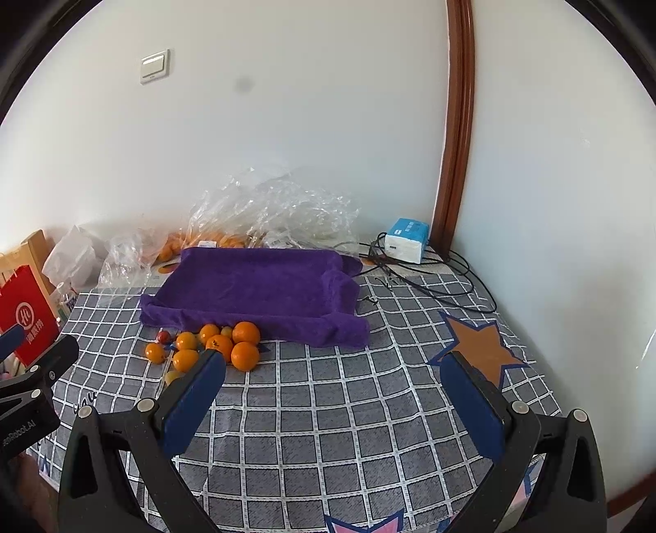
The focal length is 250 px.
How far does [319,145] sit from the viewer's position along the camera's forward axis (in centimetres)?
56.7

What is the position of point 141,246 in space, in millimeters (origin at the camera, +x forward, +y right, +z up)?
(475, -457, 79)

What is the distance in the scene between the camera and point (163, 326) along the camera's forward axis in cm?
36.3

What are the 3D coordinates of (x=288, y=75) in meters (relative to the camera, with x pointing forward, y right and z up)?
(0.456, -0.108, 0.490)

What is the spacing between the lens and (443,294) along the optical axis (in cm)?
47.6

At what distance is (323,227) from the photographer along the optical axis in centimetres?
60.6

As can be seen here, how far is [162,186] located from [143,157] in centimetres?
11.0

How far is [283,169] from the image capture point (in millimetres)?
586

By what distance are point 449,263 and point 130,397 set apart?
721 mm

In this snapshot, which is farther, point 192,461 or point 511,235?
point 511,235

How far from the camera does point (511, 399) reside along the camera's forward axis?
268 mm

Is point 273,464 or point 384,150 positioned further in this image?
point 384,150

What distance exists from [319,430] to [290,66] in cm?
71.7

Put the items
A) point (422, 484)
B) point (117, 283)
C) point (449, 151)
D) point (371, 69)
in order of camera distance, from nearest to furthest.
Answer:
point (422, 484)
point (117, 283)
point (371, 69)
point (449, 151)

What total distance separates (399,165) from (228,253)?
487 millimetres

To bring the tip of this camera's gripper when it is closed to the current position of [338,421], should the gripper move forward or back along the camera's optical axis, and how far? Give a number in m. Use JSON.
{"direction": "forward", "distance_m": 0.134}

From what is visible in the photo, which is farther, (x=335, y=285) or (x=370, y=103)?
(x=370, y=103)

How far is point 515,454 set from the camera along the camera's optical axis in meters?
0.042

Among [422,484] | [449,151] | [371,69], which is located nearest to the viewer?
[422,484]

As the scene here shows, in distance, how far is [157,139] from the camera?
472mm

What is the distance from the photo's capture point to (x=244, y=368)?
1.012ft

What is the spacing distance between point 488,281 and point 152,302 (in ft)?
2.372

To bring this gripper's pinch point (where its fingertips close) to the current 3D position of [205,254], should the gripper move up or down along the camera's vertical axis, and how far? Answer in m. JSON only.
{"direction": "up", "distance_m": 0.091}

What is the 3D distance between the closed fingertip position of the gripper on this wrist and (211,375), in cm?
6.4

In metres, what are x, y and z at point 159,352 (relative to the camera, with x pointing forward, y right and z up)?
(0.299, -0.257, -0.108)

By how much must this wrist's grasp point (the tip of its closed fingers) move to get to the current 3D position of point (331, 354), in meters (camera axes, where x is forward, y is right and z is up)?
(0.222, -0.003, -0.071)

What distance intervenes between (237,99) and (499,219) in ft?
2.250
